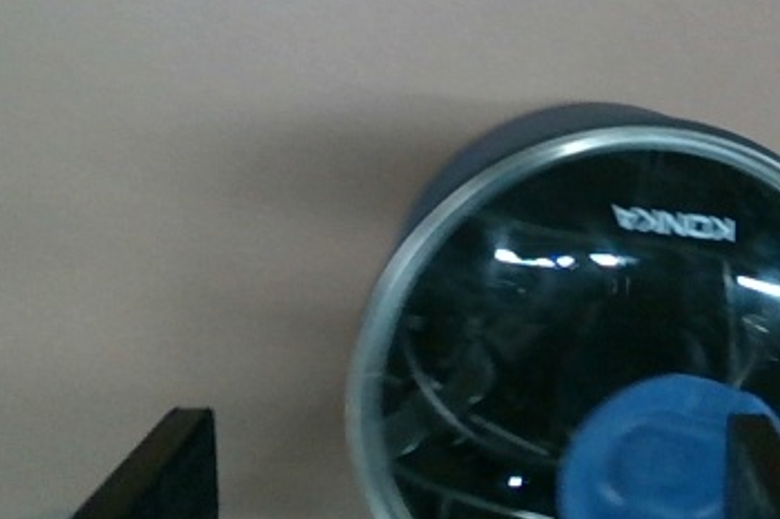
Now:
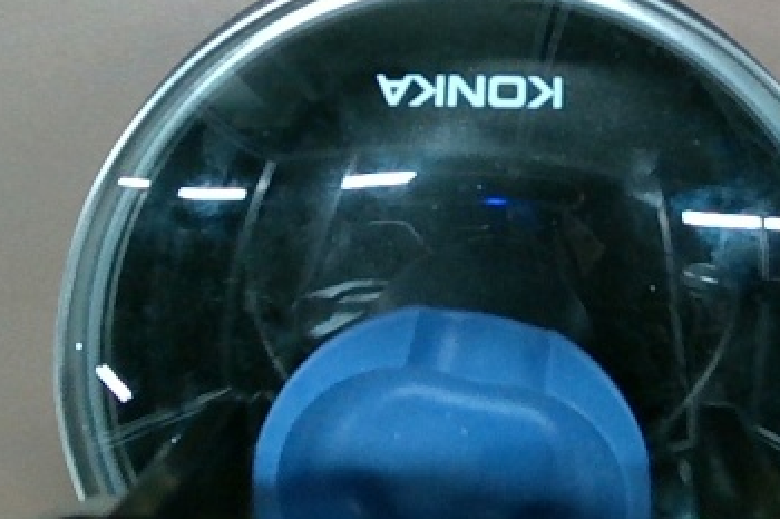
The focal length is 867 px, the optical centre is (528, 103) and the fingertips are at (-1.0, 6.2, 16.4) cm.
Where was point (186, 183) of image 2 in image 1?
[467, 262]
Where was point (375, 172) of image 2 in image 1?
[609, 270]
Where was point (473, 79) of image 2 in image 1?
[677, 215]
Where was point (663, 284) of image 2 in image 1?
out of view
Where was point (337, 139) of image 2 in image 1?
[583, 245]
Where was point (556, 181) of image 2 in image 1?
[725, 283]
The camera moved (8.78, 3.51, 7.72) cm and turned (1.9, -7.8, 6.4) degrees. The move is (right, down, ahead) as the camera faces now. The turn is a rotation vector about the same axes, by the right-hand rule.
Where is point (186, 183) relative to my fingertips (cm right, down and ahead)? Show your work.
Match in image 1: (467, 262)
Lens distortion: small
Corrected for the turn = (467, 262) rotated by (-1.9, 7.8, -6.4) degrees = (605, 291)
Shift in x = 605 - 186 = 419 px
Pixels from centre = 605 - 528 = 77 px
Depth = (focal length * move right - pixels from centre * move ahead) / shift = (867 * 8.78 - 77 * 7.72) / 419 = (7612.26 - 594.44) / 419 = 7017.82 / 419 = 16.7 cm
Right of the camera = (x - centre x) * depth / focal length = (186 - 528) * 16.7 / 867 = -6.6 cm
Down from the camera = (y - centre y) * depth / focal length = (183 - 103) * 16.7 / 867 = 1.5 cm
Offset = (right, down, depth) - fingertips = (-6.6, 1.5, 16.7) - (-1.0, 6.2, 16.4) = (-5.6, -4.7, 0.3) cm
Would closing now pinch that exact spot? no
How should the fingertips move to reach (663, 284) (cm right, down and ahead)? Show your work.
Match in image 1: out of view, so can't triangulate
Depth: about 17.3 cm
Right of the camera = (x - centre x) * depth / focal length = (663 - 528) * 17.3 / 867 = 2.7 cm
Down from the camera = (y - centre y) * depth / focal length = (284 - 103) * 17.3 / 867 = 3.6 cm
Offset = (right, down, depth) - fingertips = (2.7, 3.6, 17.3) - (-1.0, 6.2, 16.4) = (3.7, -2.6, 0.9) cm
Would closing now pinch that exact spot? no
